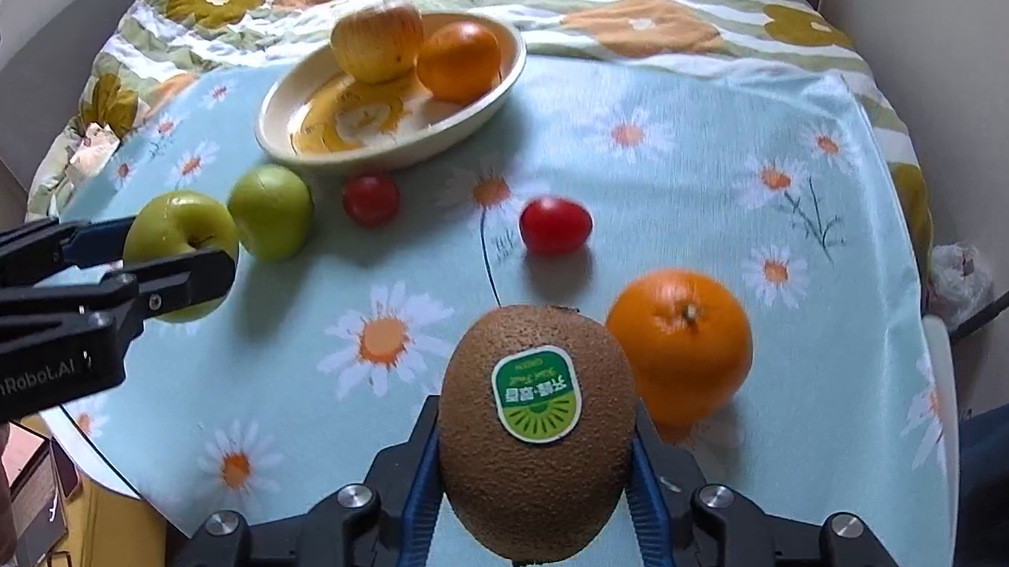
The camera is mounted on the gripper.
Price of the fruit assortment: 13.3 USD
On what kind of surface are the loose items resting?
They are resting on a surface covered with a light blue cloth decorated with daisies.

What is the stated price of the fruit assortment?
The stated price of the fruit assortment is 13.3 USD.

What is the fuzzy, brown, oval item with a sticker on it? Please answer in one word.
Kiwi

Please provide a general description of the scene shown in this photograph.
A robotic gripper in the foreground holds a brown fruit bearing a green sticker, while a second black gripper at the left holds a yellowish-green fruit. Several other fruits, in orange, red and green, rest on a light blue cloth printed with daisies. Behind them, a shallow dish contains two more fruits, and a floral patterned fabric lies in the background.

How wide is the brown kiwi at (537, 435) from the gripper's point of view, in millimeters? Digits only.
44

